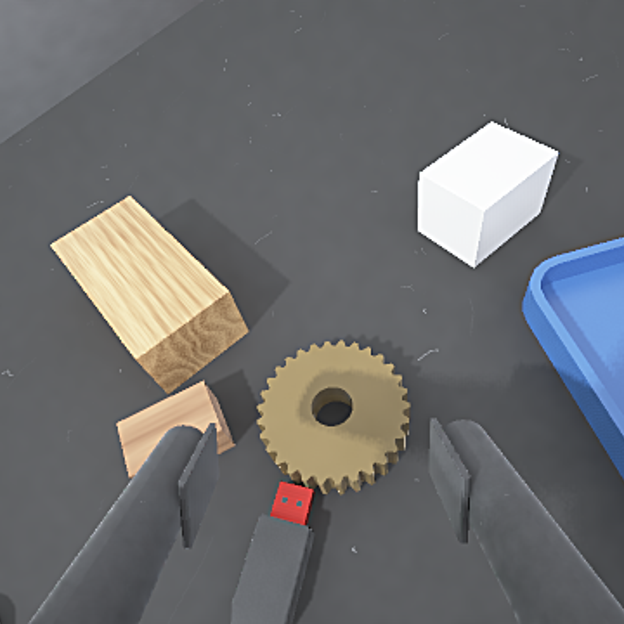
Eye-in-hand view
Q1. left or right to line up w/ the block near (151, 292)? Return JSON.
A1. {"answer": "left"}

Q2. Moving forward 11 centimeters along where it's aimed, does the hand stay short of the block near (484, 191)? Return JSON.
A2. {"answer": false}

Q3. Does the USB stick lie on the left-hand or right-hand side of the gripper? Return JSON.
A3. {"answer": "left"}

